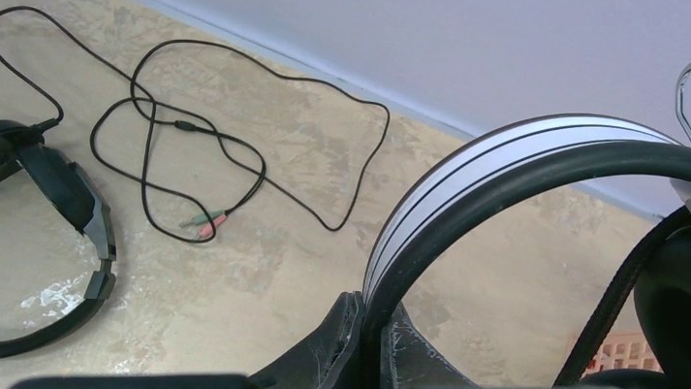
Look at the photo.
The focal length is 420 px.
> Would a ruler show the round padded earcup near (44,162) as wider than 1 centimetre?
yes
